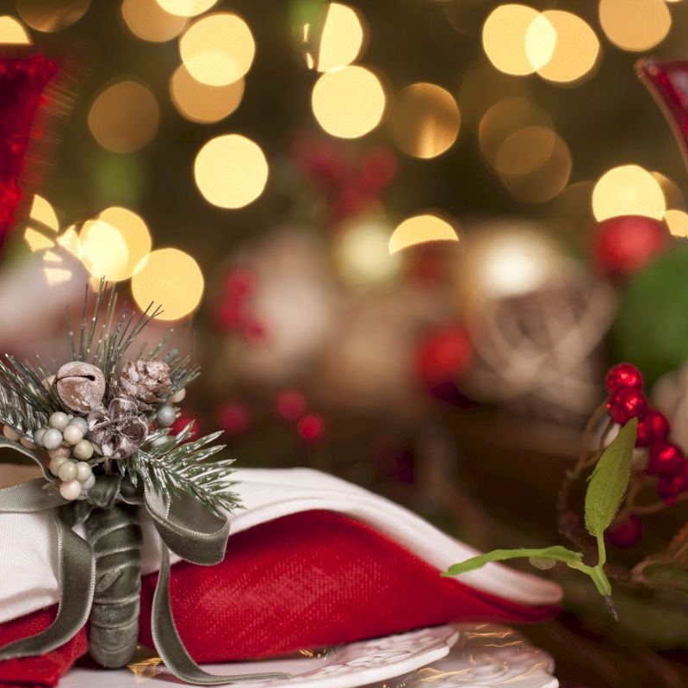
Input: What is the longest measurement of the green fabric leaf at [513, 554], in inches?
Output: 1.6 inches.
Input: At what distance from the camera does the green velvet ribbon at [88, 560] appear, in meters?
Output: 0.501 meters.
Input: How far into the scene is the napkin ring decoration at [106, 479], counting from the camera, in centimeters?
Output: 50.8 centimeters.
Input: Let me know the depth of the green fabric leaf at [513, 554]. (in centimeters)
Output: 50.8 centimeters.
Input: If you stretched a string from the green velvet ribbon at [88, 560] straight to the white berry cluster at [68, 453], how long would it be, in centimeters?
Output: 3.1 centimeters.
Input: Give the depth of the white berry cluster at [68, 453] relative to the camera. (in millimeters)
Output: 502 millimeters.
